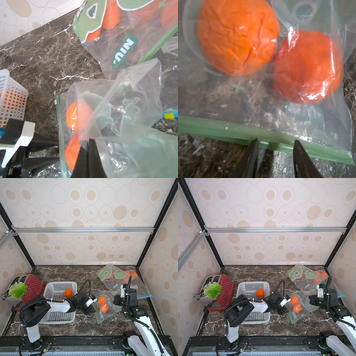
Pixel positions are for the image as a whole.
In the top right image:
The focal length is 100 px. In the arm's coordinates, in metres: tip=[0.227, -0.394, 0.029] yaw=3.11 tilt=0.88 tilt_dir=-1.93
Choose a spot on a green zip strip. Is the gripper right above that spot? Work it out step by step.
Green zip strip: at (226, 127)
Spot straight below the gripper: (270, 142)
Error right in the picture ≈ -0.045 m
Error up in the picture ≈ 0.015 m
Picture right, in the arm's axes = (cos(yaw), sin(yaw)) = (cos(3.11), sin(3.11)) = (-1.000, 0.032)
Picture up, in the arm's axes = (-sin(yaw), cos(yaw)) = (-0.032, -1.000)
Move = error right × picture right + error up × picture up = -0.045 × (-1.000, 0.032) + 0.015 × (-0.032, -1.000) = (0.045, -0.016) m
Target = tip + move = (0.227, -0.394) + (0.045, -0.016) = (0.272, -0.410) m
Length of the move = √(0.045² + (-0.016)²) = 0.048 m
Lined up (within 0.02 m)? 0.048 ≥ 0.02, so no
